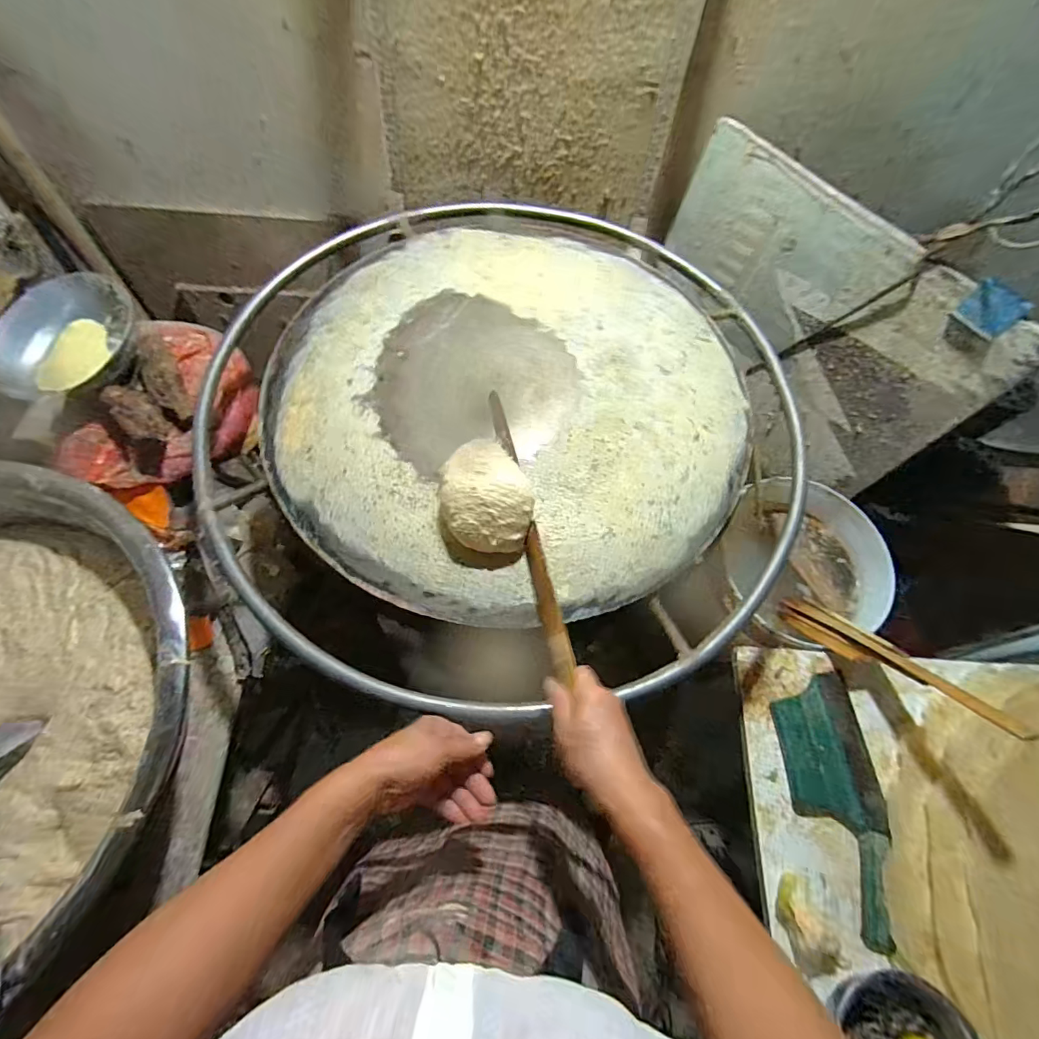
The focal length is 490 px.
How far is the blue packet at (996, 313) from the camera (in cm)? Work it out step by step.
Endpoints: (977, 284), (1025, 319)
Actual size ≈ 8.0 cm
Size in the image = √((1025 - 977)² + (319 - 284)²) = 59 px
Distance from the camera = focal length × actual size / size in the image = 490 × 8.0 / 59 = 66.4 cm
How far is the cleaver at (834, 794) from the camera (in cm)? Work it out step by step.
Endpoints: (800, 692), (890, 956)
Actual size ≈ 36.3 cm
Size in the image = √((890 - 800)² + (956 - 692)²) = 279 px
Distance from the camera = focal length × actual size / size in the image = 490 × 36.3 / 279 = 63.8 cm
